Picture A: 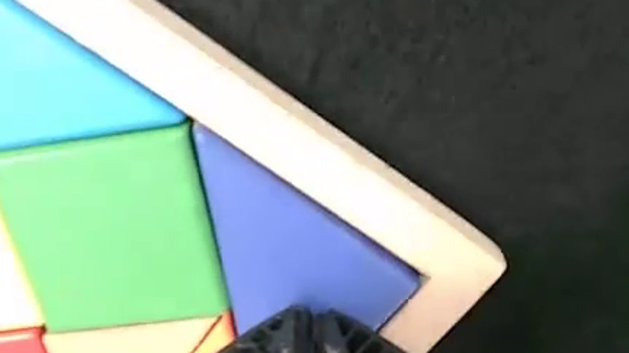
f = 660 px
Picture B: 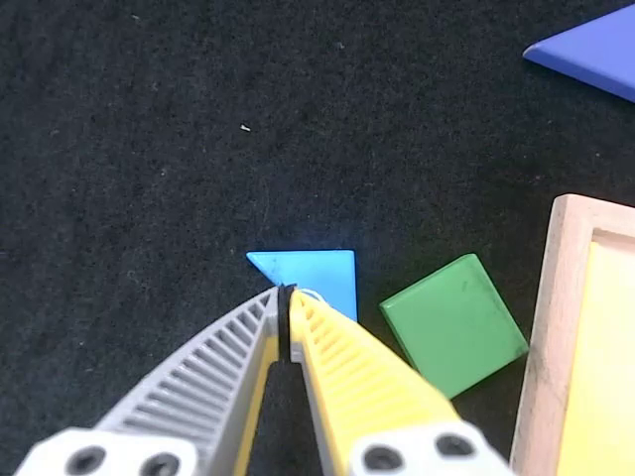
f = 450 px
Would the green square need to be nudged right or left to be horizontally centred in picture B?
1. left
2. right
1. left
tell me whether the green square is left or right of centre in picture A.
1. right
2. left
2. left
